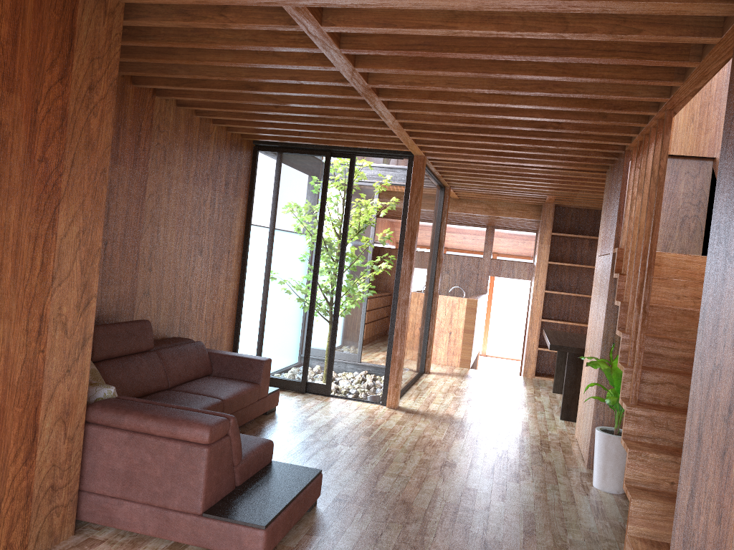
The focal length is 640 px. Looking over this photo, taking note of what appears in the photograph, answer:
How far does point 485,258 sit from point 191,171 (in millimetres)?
6806

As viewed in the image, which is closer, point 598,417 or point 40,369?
point 40,369

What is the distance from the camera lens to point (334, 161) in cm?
594

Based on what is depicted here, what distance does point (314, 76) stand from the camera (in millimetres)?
3586

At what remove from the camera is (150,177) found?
4.46 meters

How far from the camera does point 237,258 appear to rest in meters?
5.99

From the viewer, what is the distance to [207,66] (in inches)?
147

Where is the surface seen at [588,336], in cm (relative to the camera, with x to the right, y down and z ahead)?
(179, 50, 540)

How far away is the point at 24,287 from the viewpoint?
2.32 metres

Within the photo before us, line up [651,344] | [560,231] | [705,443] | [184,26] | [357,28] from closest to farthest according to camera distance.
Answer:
1. [705,443]
2. [357,28]
3. [184,26]
4. [651,344]
5. [560,231]

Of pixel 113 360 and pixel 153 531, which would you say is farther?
pixel 113 360

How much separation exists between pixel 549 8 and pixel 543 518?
8.68ft

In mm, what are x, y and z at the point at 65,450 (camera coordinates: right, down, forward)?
(-1299, 715, 2648)

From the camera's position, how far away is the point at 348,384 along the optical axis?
724 cm

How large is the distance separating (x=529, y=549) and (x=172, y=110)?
12.2ft

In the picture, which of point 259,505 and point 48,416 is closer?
point 48,416

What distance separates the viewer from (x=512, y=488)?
3.98 metres

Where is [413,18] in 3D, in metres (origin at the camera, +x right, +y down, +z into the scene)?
(0.15, -1.07, 2.61)

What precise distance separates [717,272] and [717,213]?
0.21 meters

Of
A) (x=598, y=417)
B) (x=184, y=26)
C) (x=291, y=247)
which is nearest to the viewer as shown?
(x=184, y=26)

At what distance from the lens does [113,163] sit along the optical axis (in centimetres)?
406

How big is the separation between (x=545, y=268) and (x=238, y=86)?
17.7ft

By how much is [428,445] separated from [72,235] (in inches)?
120
